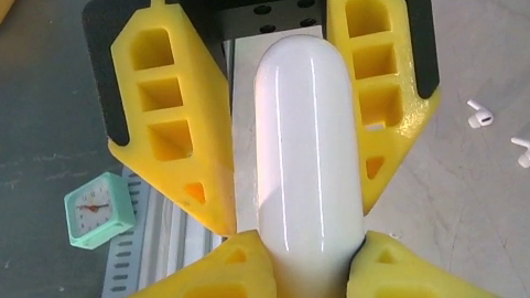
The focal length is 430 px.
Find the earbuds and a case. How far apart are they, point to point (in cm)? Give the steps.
Earbuds: pixel (480, 114), depth ≈ 41.6 cm
Case: pixel (306, 165), depth ≈ 8.4 cm
Difference across the image ≈ 17.0 cm
Depth difference = 41.6 - 8.4 = 33.2 cm
Total distance = √(difference across the image² + depth difference²) = √(17.0² + 33.2²) = 37.3 cm
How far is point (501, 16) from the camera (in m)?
0.467
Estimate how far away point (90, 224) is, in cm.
45.0
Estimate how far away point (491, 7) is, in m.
0.476
